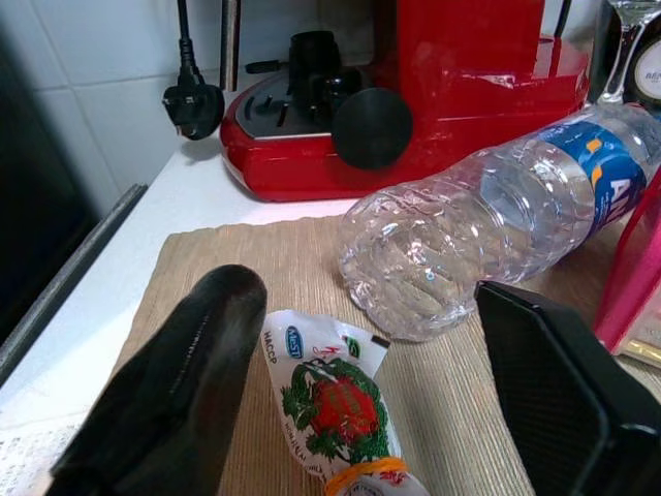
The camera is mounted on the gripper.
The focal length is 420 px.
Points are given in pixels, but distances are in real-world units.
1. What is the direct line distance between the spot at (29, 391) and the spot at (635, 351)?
259 millimetres
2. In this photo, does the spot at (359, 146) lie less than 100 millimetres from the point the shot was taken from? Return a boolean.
false
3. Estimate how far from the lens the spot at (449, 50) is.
247 millimetres
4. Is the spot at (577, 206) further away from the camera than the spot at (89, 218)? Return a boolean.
false
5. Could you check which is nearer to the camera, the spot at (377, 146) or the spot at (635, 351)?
the spot at (635, 351)
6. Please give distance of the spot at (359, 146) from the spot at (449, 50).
77 millimetres
